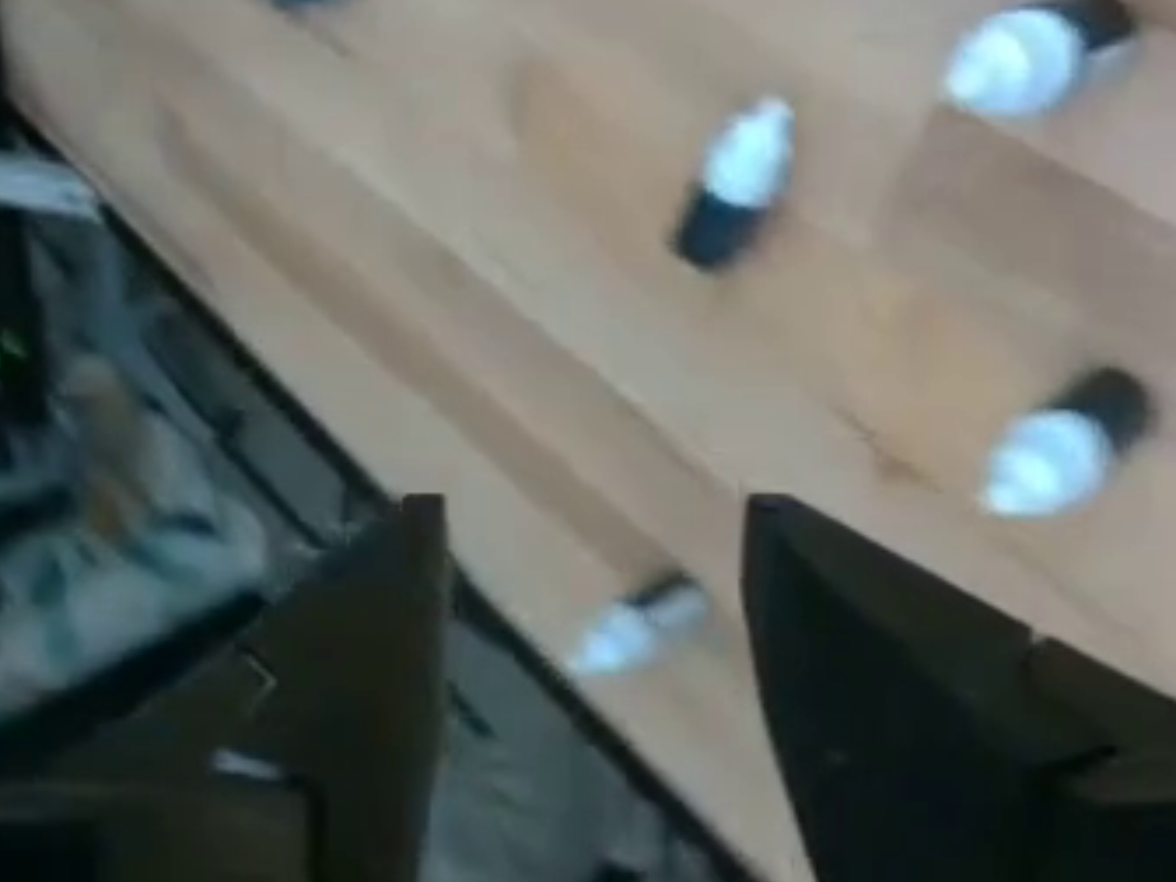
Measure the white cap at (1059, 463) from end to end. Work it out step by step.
Real size: about 2.5 cm
Edges: (988, 463), (1111, 463)
Apparent size = 1111 - 988 = 123 px
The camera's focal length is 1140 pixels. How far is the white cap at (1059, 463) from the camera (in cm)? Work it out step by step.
Distance from the camera = focal length * real size / apparent size = 1140 * 2.5 / 123 = 23.2 cm
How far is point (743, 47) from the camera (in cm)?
28.5
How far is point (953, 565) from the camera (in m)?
0.292
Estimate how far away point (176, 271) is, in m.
0.595
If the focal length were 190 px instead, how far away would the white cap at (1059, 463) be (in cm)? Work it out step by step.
Distance from the camera = focal length * real size / apparent size = 190 * 2.5 / 123 = 3.9 cm
